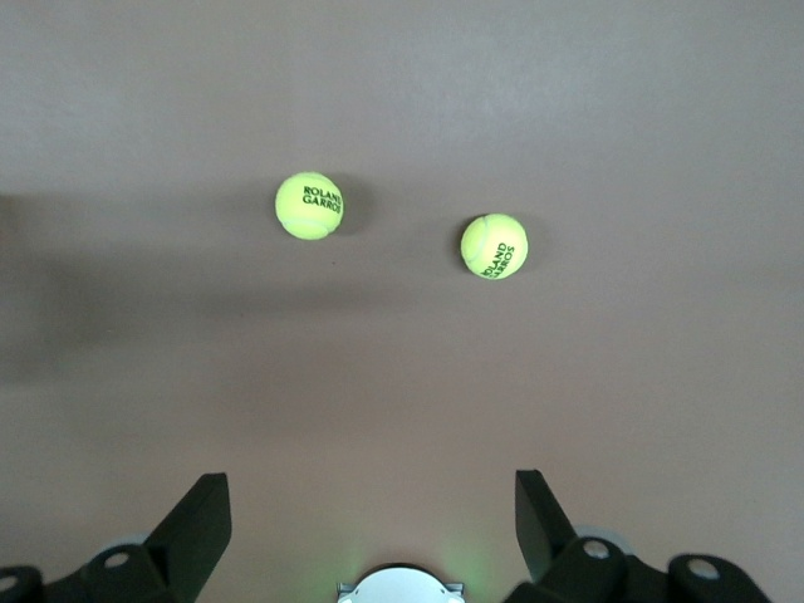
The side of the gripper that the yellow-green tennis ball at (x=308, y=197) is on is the left.
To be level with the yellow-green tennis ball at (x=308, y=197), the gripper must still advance 32.5cm.
